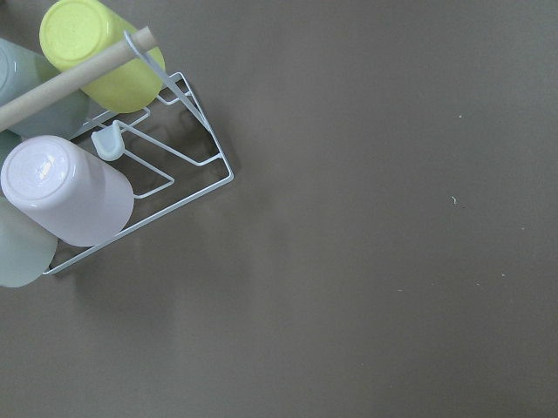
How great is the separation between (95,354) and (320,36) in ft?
1.354

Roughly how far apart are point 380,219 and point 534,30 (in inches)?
9.93

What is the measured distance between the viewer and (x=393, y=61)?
42.6 cm

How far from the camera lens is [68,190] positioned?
0.278 meters

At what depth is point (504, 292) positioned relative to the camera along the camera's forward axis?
1.272ft

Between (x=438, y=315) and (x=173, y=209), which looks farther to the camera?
(x=173, y=209)

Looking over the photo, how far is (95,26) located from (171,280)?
245 mm

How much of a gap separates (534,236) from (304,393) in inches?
10.63

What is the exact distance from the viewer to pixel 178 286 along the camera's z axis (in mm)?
420

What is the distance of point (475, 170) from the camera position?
40.4 cm

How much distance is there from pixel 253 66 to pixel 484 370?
1.260 feet

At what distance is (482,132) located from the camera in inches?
16.05

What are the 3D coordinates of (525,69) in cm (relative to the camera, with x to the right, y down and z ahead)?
(25.0, -14.5, 41.1)

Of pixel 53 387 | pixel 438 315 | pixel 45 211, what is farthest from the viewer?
pixel 53 387

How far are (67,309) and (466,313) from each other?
0.406 m

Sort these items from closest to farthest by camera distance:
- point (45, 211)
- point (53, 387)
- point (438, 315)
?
point (45, 211) → point (438, 315) → point (53, 387)

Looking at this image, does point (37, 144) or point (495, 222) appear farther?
point (495, 222)

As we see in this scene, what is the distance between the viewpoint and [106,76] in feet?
1.022

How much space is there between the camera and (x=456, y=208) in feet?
1.317

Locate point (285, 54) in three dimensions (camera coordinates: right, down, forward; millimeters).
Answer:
(7, -170, 439)

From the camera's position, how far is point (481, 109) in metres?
0.411

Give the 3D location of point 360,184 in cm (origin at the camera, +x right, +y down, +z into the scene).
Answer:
(8.3, -2.8, 41.4)

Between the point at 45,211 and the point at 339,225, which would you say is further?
the point at 339,225
